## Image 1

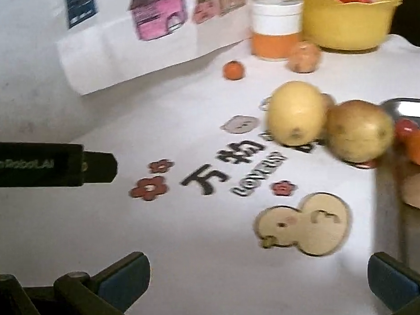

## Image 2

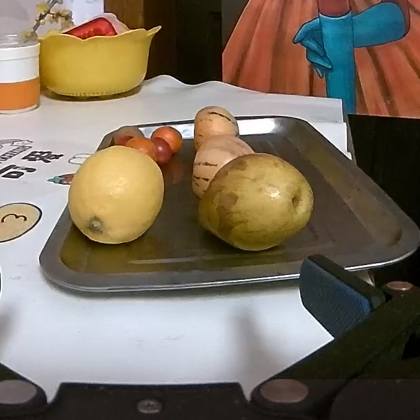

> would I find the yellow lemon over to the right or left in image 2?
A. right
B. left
B.
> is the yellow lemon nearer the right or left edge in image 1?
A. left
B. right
B.
